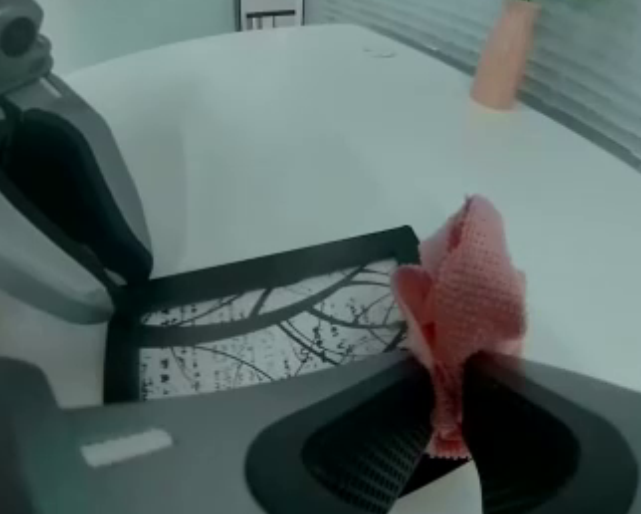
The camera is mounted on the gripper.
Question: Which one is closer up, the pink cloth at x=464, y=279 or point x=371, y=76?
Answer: The pink cloth at x=464, y=279.

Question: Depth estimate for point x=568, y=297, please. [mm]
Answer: ~133 millimetres.

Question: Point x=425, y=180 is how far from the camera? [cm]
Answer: ~20.4 centimetres.

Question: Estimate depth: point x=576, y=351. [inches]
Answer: ~4.5 inches.

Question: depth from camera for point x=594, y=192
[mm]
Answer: ~182 millimetres.

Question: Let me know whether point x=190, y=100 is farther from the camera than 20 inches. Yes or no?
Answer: No.

